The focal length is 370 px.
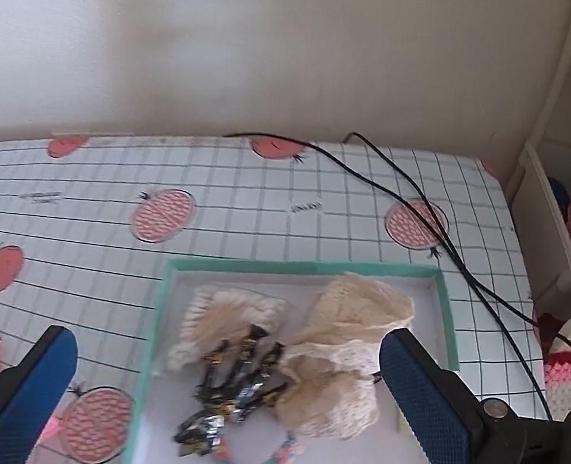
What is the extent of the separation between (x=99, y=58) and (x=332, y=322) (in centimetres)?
44.0

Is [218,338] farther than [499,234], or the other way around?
[499,234]

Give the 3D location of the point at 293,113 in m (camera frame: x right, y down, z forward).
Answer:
(0.014, -0.157, 0.470)

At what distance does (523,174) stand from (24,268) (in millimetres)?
653

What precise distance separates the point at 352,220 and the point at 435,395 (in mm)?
285

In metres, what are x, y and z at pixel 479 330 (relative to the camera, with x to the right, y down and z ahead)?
(0.176, 0.087, 0.286)

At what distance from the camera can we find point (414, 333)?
285mm

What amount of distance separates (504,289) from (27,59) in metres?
0.67

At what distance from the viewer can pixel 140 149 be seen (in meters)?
0.42

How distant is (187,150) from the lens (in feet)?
1.36

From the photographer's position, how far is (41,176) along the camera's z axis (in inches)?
15.63

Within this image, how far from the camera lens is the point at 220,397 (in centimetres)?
21.8

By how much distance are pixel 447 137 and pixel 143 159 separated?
405mm

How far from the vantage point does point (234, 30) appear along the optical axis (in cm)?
38.2

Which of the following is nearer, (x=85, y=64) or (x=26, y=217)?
(x=26, y=217)

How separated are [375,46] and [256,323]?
33.6 centimetres

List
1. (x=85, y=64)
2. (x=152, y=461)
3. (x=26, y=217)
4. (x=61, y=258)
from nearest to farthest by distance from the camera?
(x=152, y=461) < (x=61, y=258) < (x=26, y=217) < (x=85, y=64)

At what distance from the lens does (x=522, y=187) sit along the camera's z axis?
456mm

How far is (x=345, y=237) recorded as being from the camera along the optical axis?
344 mm

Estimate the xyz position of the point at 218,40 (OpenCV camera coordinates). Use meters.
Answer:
(-0.074, -0.231, 0.392)

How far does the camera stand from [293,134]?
497mm

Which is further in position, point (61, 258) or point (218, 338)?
point (61, 258)

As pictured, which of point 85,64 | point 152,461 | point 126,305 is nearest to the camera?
point 152,461
